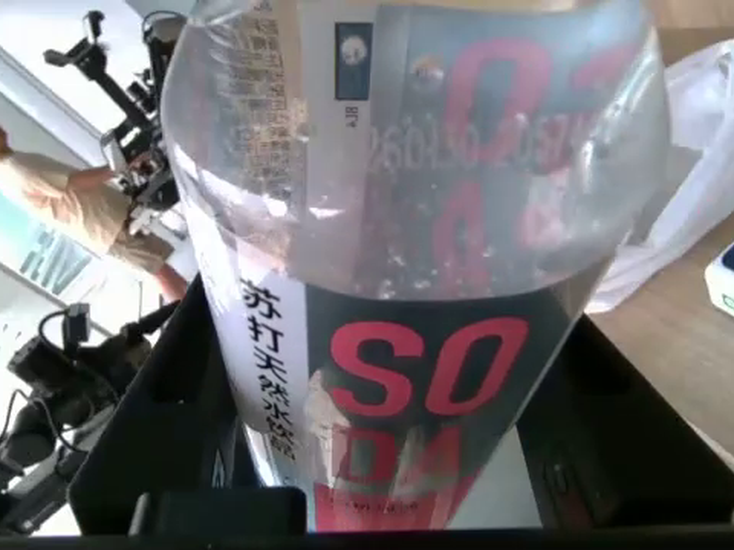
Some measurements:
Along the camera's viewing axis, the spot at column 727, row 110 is 55.8 centimeters out.
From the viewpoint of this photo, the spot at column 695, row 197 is 52.0 centimeters away.
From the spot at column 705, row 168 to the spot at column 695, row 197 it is 3.3 centimeters.
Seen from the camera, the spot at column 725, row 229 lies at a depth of 55.1 centimeters.
